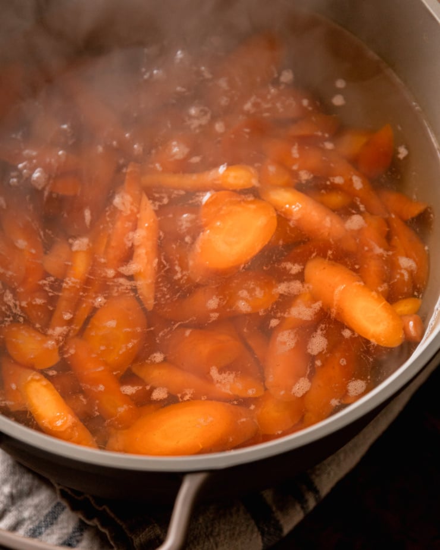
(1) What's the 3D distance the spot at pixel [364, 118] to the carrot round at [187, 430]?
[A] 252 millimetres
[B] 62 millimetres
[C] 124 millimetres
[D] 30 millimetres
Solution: [A] 252 millimetres
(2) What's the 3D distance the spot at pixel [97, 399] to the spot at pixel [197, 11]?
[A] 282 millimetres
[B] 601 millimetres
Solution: [A] 282 millimetres
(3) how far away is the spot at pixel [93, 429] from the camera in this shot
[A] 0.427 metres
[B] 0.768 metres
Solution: [A] 0.427 metres
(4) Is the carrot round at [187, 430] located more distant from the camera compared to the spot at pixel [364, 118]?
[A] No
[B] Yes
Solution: [A] No
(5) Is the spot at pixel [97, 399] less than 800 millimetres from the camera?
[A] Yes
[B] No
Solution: [A] Yes
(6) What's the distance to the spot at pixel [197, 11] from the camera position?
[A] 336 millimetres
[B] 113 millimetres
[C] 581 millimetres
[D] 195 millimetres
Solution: [C] 581 millimetres
